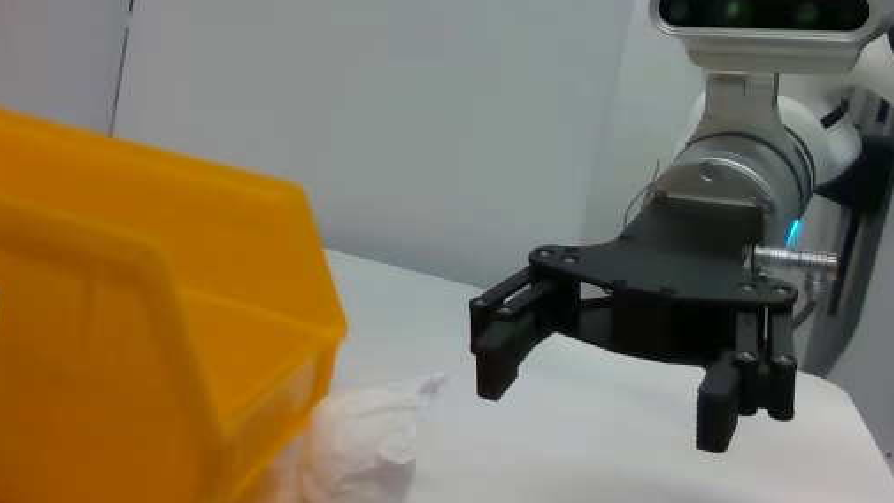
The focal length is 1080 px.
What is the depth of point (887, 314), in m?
1.942
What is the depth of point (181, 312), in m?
0.370
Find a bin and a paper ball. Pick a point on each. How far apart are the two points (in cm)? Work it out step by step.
Bin: pixel (89, 289), depth ≈ 37.2 cm
Paper ball: pixel (362, 456), depth ≈ 42.2 cm
Difference in the image plane ≈ 11.8 cm
Depth difference = 42.2 − 37.2 = 5.0 cm
Total distance = √(difference in the image plane² + depth difference²) = √(11.8² + 5.0²) = 12.8 cm
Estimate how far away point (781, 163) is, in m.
0.469
